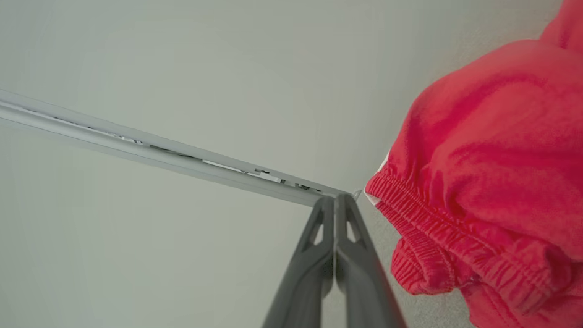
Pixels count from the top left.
Need to know if pixel (460, 189) is further from the camera than pixel (159, 142).
A: Yes
B: No
B
For this image, determine the depth of pixel (253, 239).
A: 1.464 metres
B: 0.888 metres
B
Please give distance of pixel (67, 147) from pixel (460, 189).
A: 0.498 metres
B: 0.923 metres
B
So how much further back is pixel (73, 194) than pixel (83, 93), then?
A: 0.031 metres
B: 0.015 metres
C: 0.135 metres
D: 0.065 metres
C
Depth estimate for pixel (67, 147), please.
A: 1.486 metres
B: 0.814 metres
B
